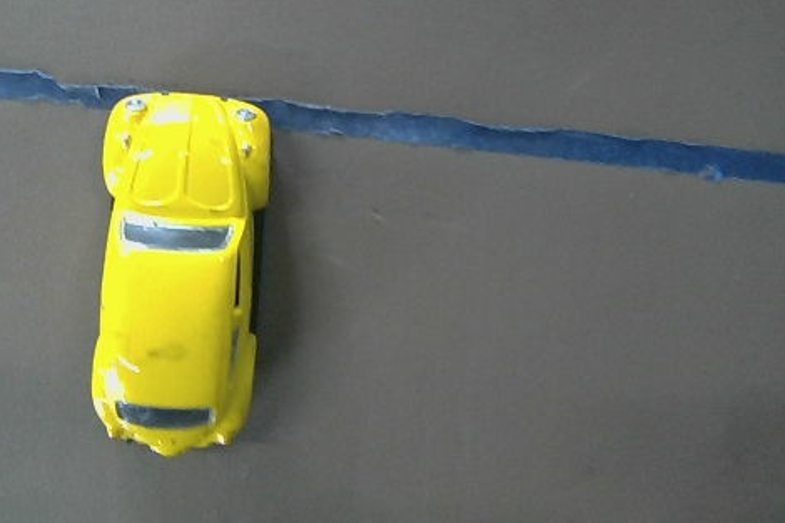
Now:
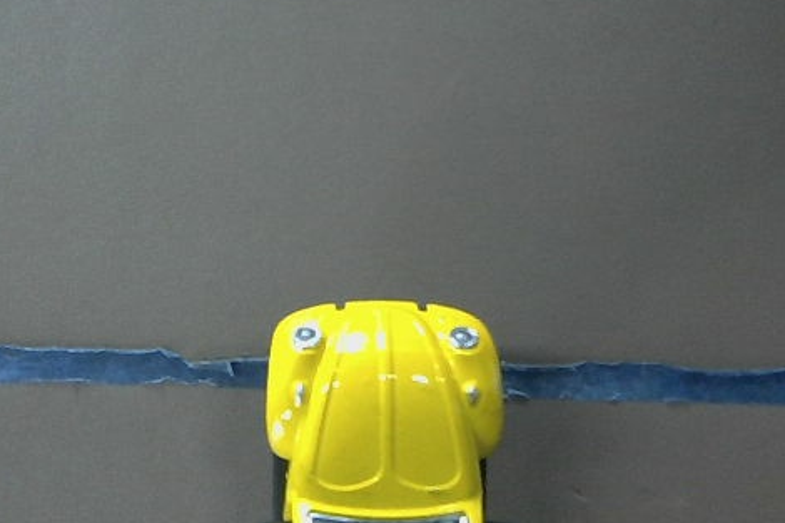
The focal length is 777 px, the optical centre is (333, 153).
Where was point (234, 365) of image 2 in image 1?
[101, 89]
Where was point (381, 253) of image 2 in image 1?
[235, 6]
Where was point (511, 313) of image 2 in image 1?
[339, 67]
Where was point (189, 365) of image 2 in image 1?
[61, 87]
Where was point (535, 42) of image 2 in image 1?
out of view
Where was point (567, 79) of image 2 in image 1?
out of view
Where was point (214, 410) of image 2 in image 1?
[81, 125]
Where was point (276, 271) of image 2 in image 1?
[142, 13]
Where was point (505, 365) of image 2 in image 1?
[329, 110]
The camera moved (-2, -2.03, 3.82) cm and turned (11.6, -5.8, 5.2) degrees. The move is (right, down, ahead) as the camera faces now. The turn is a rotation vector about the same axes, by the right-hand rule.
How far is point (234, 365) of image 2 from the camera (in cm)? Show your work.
In image 1: (101, 89)
Lens distortion: small
Without the rotation = (101, 89) rotated by (-11.6, 5.8, -5.2) degrees = (186, 264)
Parallax in y = 264 - 365 = -101 px
Pixels from centre = 264 - 153 = 111 px
Depth = (focal length * move down - pixels from centre * move ahead) / parallax = (777 * (-2.03) - 111 * 3.82) / (-101) = (-1577.31 - 424.02) / (-101) = -2001.33 / (-101) = 19.8 cm
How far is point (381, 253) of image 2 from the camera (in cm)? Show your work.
In image 1: (235, 6)
Lens distortion: small
Without the rotation = (235, 6) rotated by (-11.6, 5.8, -5.2) degrees = (310, 171)
Parallax in y = 171 - 253 = -82 px
Pixels from centre = 171 - 153 = 18 px
Depth = (focal length * move down - pixels from centre * move ahead) / parallax = (777 * (-2.03) - 18 * 3.82) / (-82) = (-1577.31 - 68.76) / (-82) = -1646.07 / (-82) = 20.1 cm
